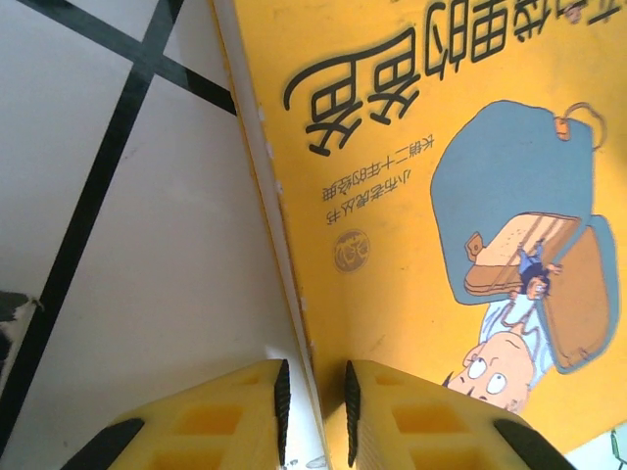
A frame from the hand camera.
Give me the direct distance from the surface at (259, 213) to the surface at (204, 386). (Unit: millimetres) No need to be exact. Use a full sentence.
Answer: In the real scene, the surface at (259, 213) and the surface at (204, 386) are separated by 38 mm, point to point.
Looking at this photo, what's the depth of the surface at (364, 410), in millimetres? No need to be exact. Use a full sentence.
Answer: The camera is separated from the surface at (364, 410) by 69 mm.
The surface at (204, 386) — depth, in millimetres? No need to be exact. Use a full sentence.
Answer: Measured from the camera, the surface at (204, 386) is 76 mm away.
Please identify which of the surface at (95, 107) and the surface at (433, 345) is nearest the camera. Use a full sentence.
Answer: Of the two, the surface at (95, 107) and the surface at (433, 345), the one nearest the camera is the surface at (95, 107).
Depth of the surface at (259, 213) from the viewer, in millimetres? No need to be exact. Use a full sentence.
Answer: From the viewpoint of this photo, the surface at (259, 213) is 89 mm away.
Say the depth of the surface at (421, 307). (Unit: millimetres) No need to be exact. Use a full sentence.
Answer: Seen from the camera, the surface at (421, 307) lies at a depth of 97 mm.
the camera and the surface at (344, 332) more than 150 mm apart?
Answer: No
